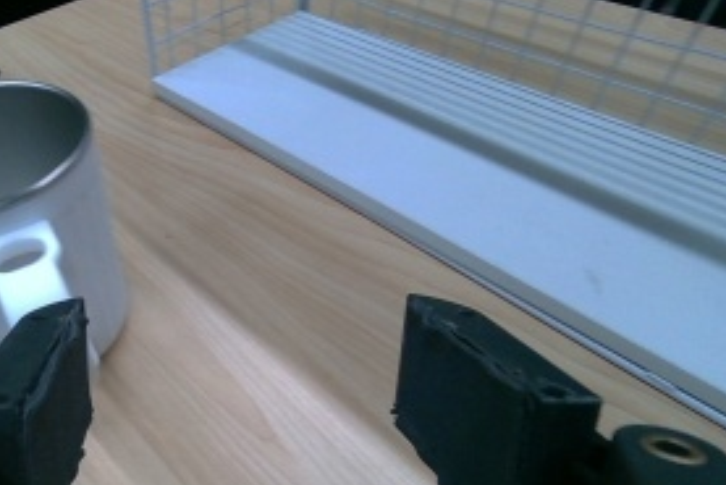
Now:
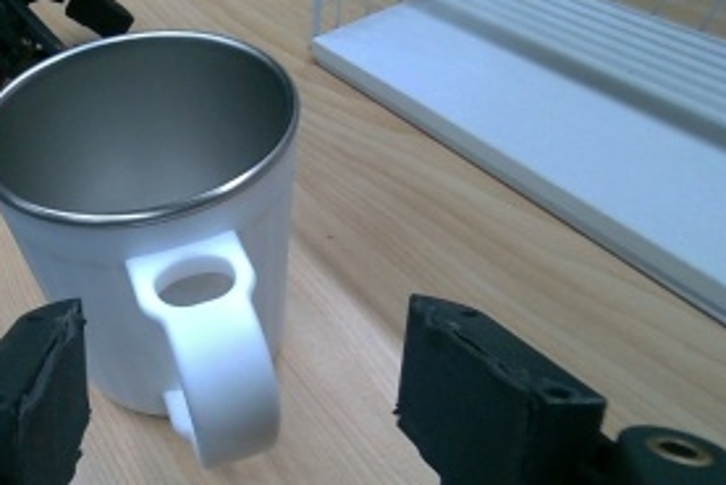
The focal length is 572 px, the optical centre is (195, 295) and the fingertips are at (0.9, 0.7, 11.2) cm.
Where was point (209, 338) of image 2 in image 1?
[28, 292]
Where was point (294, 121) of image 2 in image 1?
[90, 134]
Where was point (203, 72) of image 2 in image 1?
[28, 111]
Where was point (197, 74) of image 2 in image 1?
[25, 113]
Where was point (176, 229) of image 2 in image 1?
[3, 219]
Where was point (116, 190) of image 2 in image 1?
out of view
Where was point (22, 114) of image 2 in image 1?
out of view
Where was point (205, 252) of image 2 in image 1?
[26, 236]
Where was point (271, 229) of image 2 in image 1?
[81, 218]
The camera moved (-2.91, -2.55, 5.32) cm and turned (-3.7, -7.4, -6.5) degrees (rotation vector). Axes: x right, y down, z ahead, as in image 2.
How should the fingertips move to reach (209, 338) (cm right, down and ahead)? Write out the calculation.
In image 1: (28, 292)
Lens distortion: small
Corrected for the turn = (28, 292) rotated by (3.7, 7.4, 6.5) degrees = (109, 241)
Parallax in x = 109 - 209 = -100 px
Pixels from centre = 109 - 195 = -86 px
Depth = (focal length * move right - pixels from centre * move ahead) / parallax = (572 * (-2.91) - (-86) * 5.32) / (-100) = (-1664.52 - (-457.52)) / (-100) = -1207 / (-100) = 12.1 cm
Right of the camera = (x - centre x) * depth / focal length = (209 - 195) * 12.1 / 572 = 0.3 cm
Down from the camera = (y - centre y) * depth / focal length = (338 - 295) * 12.1 / 572 = 0.9 cm
From the fingertips = (right, down, depth) - fingertips = (0.3, 0.9, 12.1) - (0.9, 0.7, 11.2) = (-0.6, 0.2, 0.9) cm
Would the fingertips close on that exact spot? maybe
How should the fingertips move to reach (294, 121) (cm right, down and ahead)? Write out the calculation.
In image 1: (90, 134)
Lens distortion: small
Corrected for the turn = (90, 134) rotated by (3.7, 7.4, 6.5) degrees = (185, 89)
Parallax in x = 185 - 294 = -109 px
Pixels from centre = 185 - 195 = -10 px
Depth = (focal length * move right - pixels from centre * move ahead) / parallax = (572 * (-2.91) - (-10) * 5.32) / (-109) = (-1664.52 - (-53.2)) / (-109) = -1611.32 / (-109) = 14.8 cm
Right of the camera = (x - centre x) * depth / focal length = (294 - 195) * 14.8 / 572 = 2.6 cm
Down from the camera = (y - centre y) * depth / focal length = (121 - 295) * 14.8 / 572 = -4.5 cm
From the fingertips = (right, down, depth) - fingertips = (2.6, -4.5, 14.8) - (0.9, 0.7, 11.2) = (1.7, -5.2, 3.6) cm
Would the fingertips close on that exact spot? no
